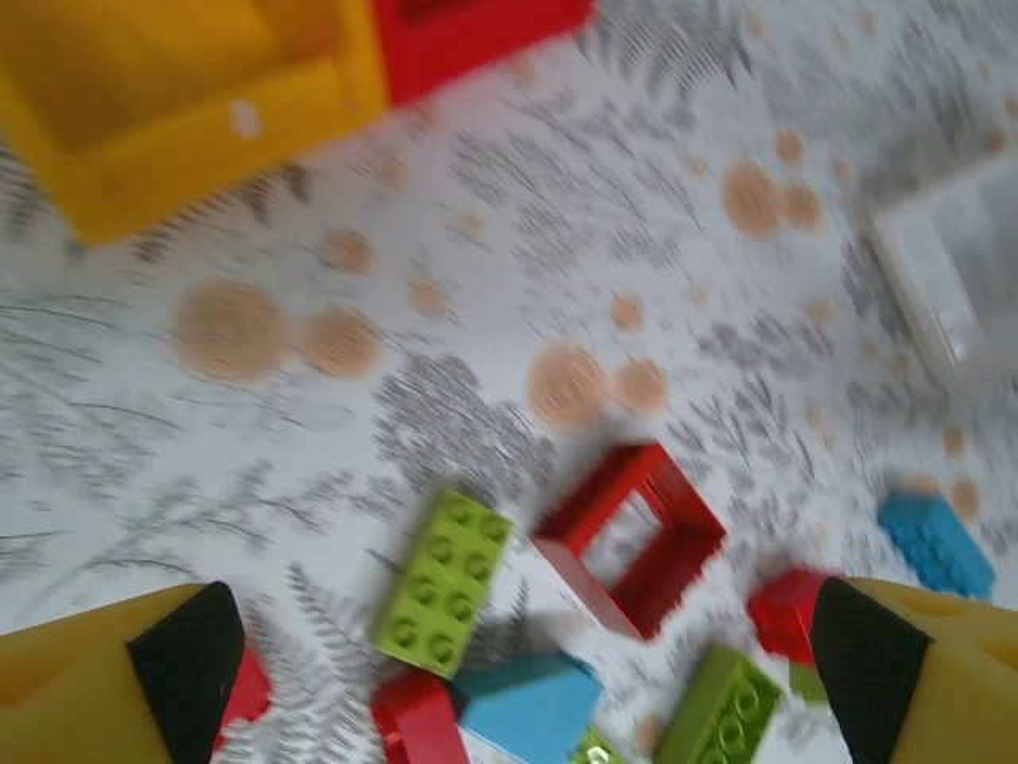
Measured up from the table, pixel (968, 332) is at 4.3 cm.
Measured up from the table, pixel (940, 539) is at 3.0 cm.
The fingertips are 16.5 cm off the table.
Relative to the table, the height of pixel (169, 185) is 3.2 cm.
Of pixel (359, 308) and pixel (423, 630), pixel (423, 630) is higher.
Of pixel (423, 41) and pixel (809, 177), pixel (423, 41) is higher.
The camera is 25.4 cm above the table.
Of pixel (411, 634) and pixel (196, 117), pixel (411, 634) is lower.
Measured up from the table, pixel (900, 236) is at 3.3 cm.
